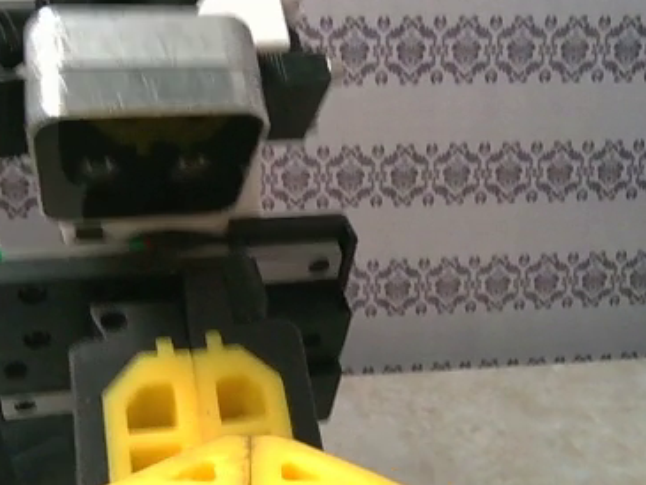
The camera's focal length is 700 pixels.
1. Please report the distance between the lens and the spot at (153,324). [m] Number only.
0.153
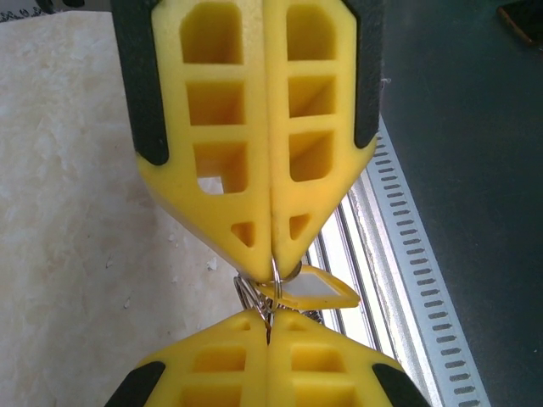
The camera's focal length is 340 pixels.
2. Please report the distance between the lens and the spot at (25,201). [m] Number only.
0.406
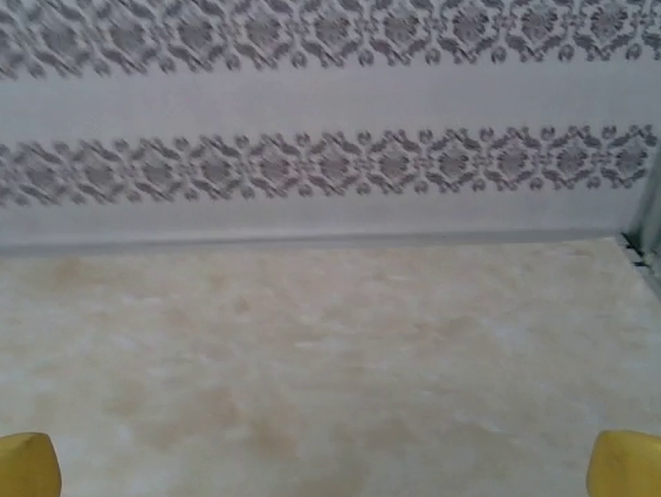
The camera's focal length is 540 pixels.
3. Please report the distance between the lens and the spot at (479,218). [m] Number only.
0.581
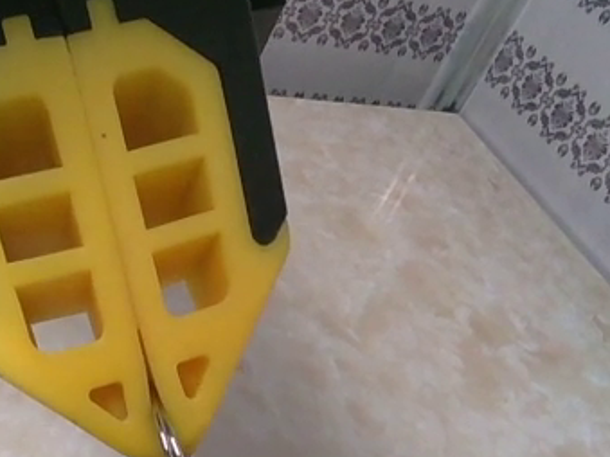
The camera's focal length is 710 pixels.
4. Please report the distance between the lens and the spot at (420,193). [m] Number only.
0.761
